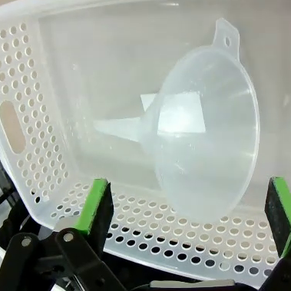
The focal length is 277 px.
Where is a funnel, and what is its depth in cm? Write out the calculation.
Position in the image: (201, 137)
Edge pixels: (165, 77), (250, 179)
Size in the image = sqrt((250 - 165)^2 + (179 - 77)^2) = 133 px
True size ≈ 11.2 cm
Distance = focal length * true size / size in the image = 277 * 11.2 / 133 = 23.3 cm
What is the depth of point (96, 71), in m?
0.239
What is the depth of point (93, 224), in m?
0.105
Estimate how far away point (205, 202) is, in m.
0.253
